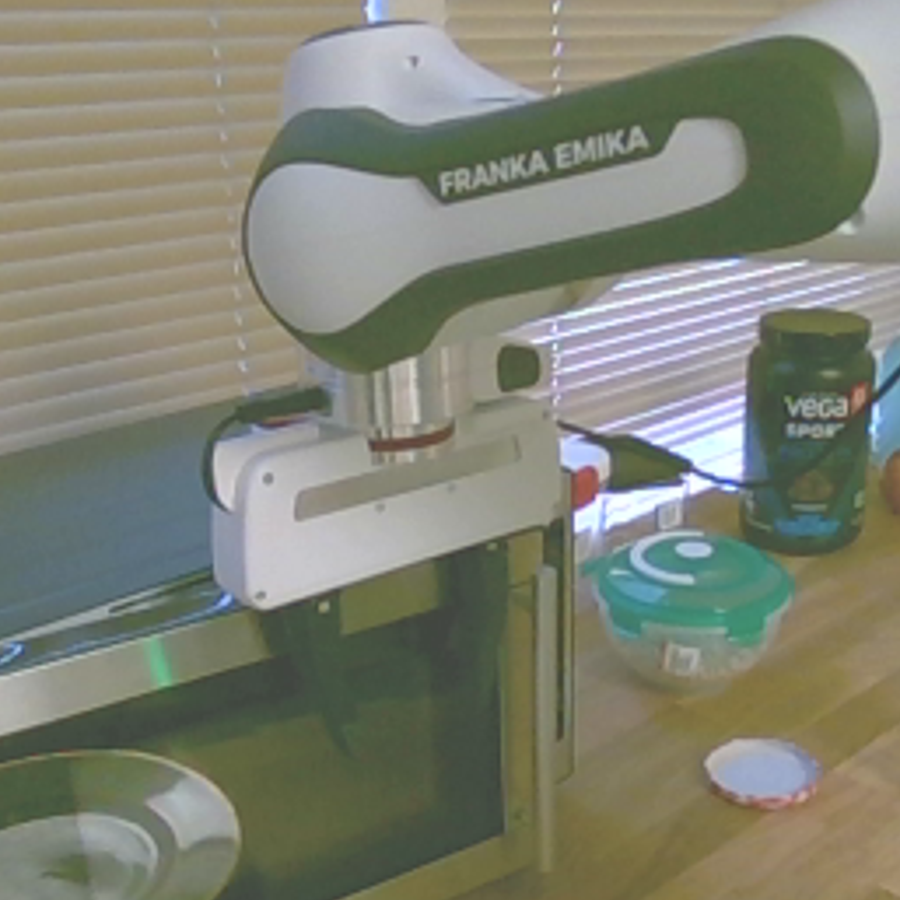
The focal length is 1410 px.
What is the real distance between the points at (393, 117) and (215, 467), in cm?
19.4
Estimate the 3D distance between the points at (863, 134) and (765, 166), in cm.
3.0
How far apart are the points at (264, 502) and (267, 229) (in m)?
0.155
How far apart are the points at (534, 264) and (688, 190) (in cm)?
6.2
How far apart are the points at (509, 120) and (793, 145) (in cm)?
10.1
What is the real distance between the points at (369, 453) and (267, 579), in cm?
7.9
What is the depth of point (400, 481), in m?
0.704
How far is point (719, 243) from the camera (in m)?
0.448
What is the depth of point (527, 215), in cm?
47.7
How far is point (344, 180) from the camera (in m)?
0.509
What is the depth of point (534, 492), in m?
0.760
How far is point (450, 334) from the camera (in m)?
0.560
